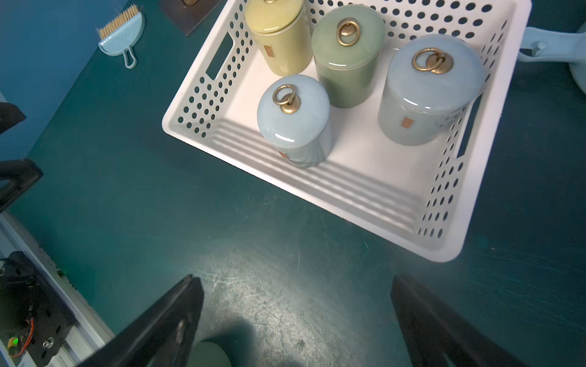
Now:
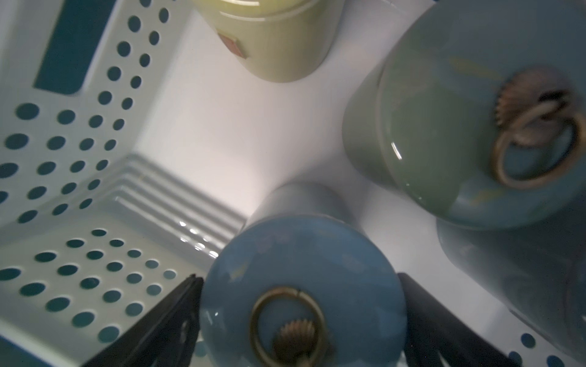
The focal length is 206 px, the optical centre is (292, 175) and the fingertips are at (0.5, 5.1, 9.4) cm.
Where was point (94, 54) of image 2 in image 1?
[221, 67]
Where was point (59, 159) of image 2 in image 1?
[203, 104]
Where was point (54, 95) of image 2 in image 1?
[208, 77]
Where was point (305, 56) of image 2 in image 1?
[293, 56]
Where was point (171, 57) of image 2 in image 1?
[243, 76]
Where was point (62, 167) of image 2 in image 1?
[202, 108]
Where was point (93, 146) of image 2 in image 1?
[212, 105]
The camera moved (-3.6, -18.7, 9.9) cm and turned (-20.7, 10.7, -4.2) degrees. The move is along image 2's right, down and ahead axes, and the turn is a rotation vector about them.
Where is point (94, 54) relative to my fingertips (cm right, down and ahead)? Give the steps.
Same point in image 1: (221, 67)
Lens distortion: small, but non-square pixels can throw off triangulation
Depth by eye: about 10.3 cm
Right of the camera: about -10.0 cm
Down from the camera: about -5.6 cm
From the fingertips = (right, down, depth) - fingertips = (-10.0, -5.6, 10.3) - (0.5, 5.1, 9.4) = (-10.5, -10.7, 0.9) cm
If I closed now, would that point be between the fingertips? no
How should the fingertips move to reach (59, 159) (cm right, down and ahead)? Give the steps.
Same point in image 1: (203, 104)
Lens distortion: small, but non-square pixels can throw off triangulation
Depth by eye: about 11.0 cm
Right of the camera: about -12.6 cm
Down from the camera: about -0.8 cm
From the fingertips = (right, down, depth) - fingertips = (-12.6, -0.8, 11.0) - (0.5, 5.1, 9.4) = (-13.1, -5.9, 1.6) cm
If I closed now, would that point be between the fingertips? no
